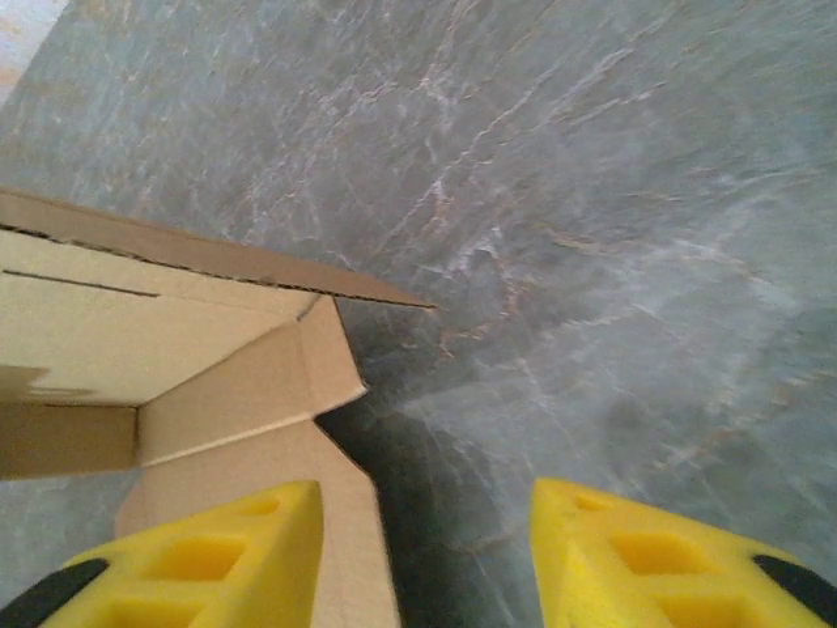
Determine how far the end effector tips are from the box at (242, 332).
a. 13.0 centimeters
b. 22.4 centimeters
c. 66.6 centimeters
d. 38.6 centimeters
a
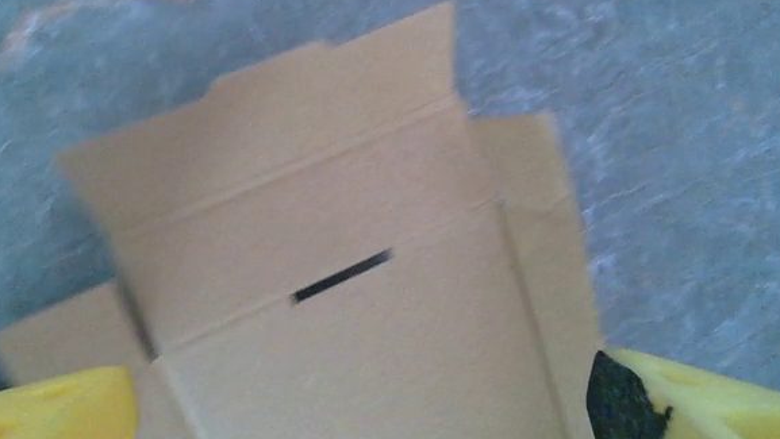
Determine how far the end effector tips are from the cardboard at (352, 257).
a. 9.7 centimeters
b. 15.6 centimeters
a
